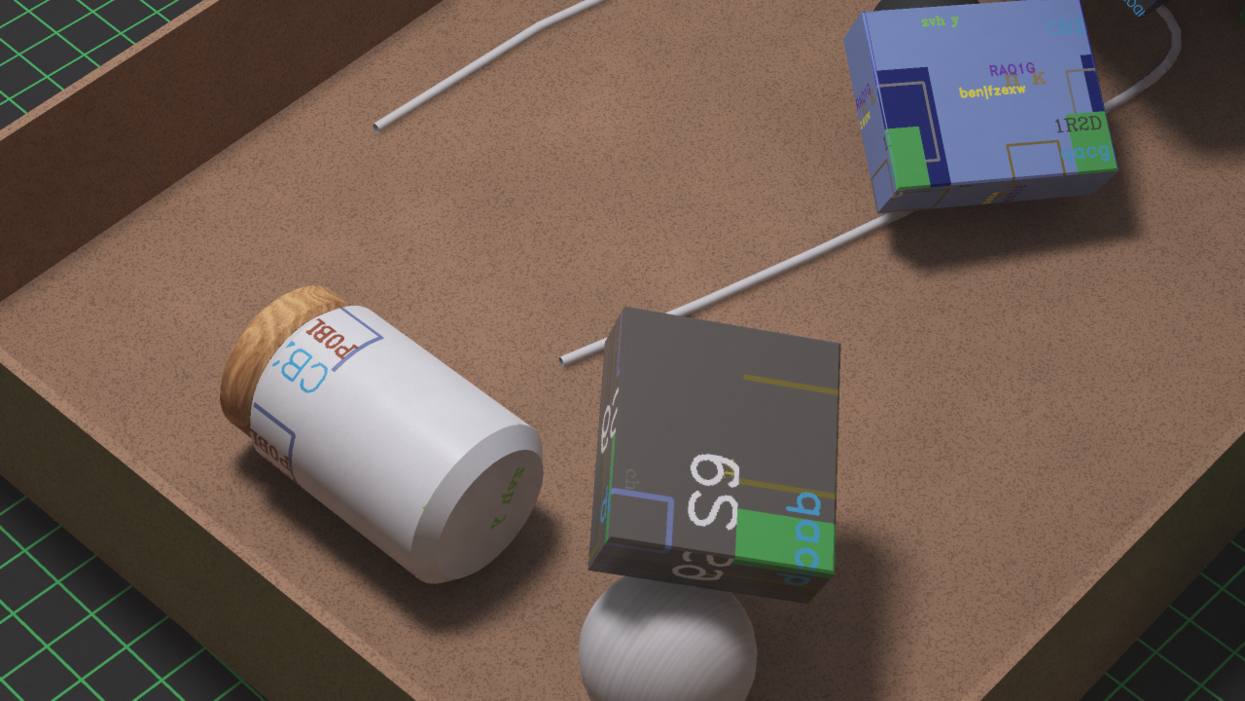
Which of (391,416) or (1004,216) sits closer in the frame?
(391,416)

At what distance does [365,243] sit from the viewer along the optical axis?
0.983 metres

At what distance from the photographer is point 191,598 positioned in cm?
84.6

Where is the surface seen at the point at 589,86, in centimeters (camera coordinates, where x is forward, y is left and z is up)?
(104.2, 1.3, 10.6)

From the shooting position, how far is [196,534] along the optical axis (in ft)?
2.657

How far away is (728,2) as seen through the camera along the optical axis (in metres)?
1.077

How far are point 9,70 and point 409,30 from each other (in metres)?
0.162

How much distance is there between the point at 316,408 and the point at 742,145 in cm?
24.2

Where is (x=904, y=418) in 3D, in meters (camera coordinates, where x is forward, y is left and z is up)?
(0.929, -0.101, -0.024)

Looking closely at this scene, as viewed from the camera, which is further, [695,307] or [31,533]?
[695,307]

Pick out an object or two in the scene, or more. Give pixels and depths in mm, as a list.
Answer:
- jar (382, 433): 846 mm
- ball (666, 644): 799 mm

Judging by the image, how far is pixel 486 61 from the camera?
1.047 metres

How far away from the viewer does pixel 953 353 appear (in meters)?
0.950

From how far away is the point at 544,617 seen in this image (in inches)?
34.24

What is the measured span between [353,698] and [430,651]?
0.221ft

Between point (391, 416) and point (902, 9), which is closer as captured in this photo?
point (391, 416)

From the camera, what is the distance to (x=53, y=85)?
1042 mm

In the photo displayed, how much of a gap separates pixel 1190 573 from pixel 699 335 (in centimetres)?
19.5
